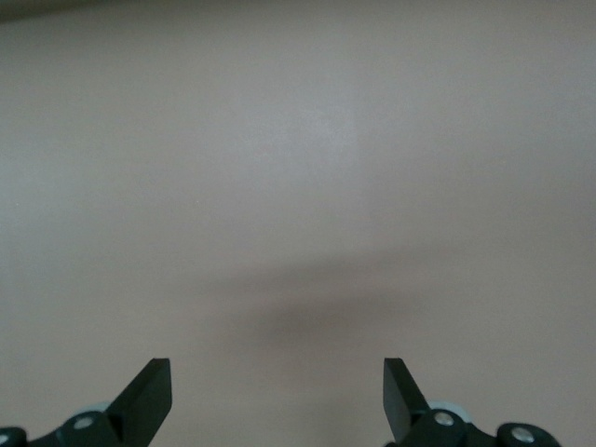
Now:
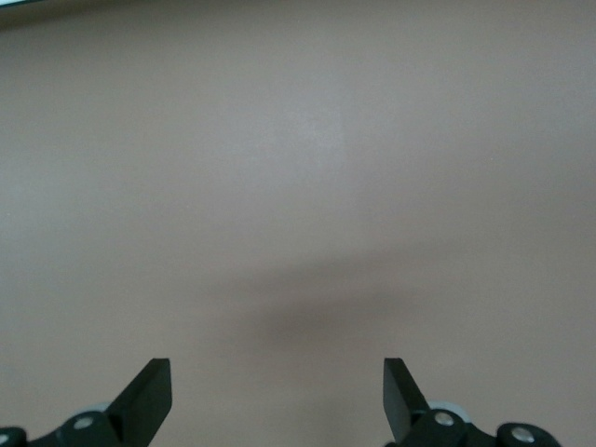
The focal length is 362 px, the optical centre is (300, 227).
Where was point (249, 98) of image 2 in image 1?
[262, 94]
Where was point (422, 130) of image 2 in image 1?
[435, 132]
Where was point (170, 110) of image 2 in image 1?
[183, 103]
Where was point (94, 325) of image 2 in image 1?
[100, 317]
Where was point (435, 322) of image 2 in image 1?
[441, 324]
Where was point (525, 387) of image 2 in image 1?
[529, 392]
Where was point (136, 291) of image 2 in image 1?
[143, 284]
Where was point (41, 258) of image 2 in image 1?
[48, 248]
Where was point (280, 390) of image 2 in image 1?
[284, 388]
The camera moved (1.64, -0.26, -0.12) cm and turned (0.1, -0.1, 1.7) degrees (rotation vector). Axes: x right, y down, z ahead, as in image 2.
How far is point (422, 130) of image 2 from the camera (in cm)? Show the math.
In image 1: (435, 132)
Lens distortion: small
Corrected for the turn = (435, 132) rotated by (-0.1, 0.1, -1.7) degrees = (433, 129)
Parallax in x = 433 - 422 = 11 px
Pixels from centre = 433 - 300 = 133 px
Depth = (focal length · move right - pixels from centre · move ahead) / parallax = (362 · 1.64 - 133 · (-0.12)) / 11 = (593.68 - (-15.96)) / 11 = 609.64 / 11 = 55.4 cm
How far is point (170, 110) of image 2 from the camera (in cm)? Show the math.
In image 1: (183, 103)
Lens distortion: small
Corrected for the turn = (183, 103) rotated by (-0.1, 0.1, -1.7) degrees = (180, 107)
Parallax in x = 180 - 170 = 10 px
Pixels from centre = 180 - 300 = -120 px
Depth = (focal length · move right - pixels from centre · move ahead) / parallax = (362 · 1.64 - (-120) · (-0.12)) / 10 = (593.68 - 14.4) / 10 = 579.28 / 10 = 57.9 cm
